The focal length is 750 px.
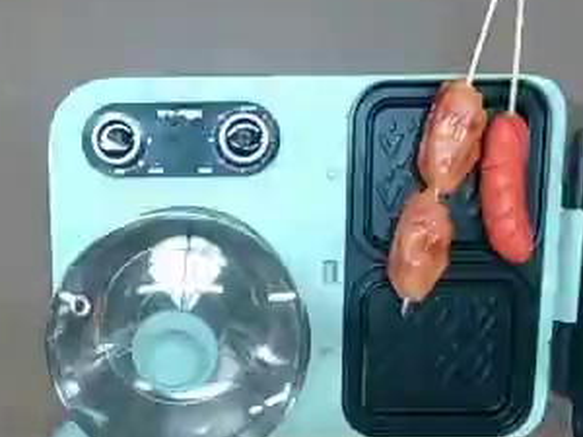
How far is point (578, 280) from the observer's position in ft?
1.75

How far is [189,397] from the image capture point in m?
0.44

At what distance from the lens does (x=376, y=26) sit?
58.3 cm

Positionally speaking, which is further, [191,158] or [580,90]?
[580,90]

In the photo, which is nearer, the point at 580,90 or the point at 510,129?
the point at 510,129

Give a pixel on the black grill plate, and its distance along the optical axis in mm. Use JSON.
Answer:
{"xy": [442, 346], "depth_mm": 547}

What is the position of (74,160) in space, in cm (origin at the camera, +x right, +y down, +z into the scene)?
(-14.9, -4.0, 51.1)

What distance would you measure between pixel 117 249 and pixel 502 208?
0.26m

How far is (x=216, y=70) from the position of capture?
1.877ft

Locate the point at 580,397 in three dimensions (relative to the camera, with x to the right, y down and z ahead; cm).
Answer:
(19.4, 12.2, 52.5)

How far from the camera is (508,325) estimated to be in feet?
1.80

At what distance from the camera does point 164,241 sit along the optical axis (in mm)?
432

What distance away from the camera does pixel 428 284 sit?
20.52 inches

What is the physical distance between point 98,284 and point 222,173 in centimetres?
13.5

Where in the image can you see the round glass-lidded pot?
[175,342]

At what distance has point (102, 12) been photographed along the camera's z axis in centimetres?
56.1

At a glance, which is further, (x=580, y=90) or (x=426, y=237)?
(x=580, y=90)

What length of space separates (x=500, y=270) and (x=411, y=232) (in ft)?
0.24

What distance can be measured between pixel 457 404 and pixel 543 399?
6.1 cm
